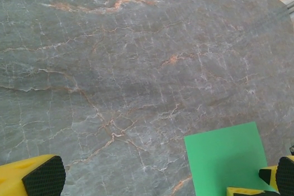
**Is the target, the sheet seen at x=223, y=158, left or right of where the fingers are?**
right

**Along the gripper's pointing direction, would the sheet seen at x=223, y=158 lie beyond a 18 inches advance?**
No

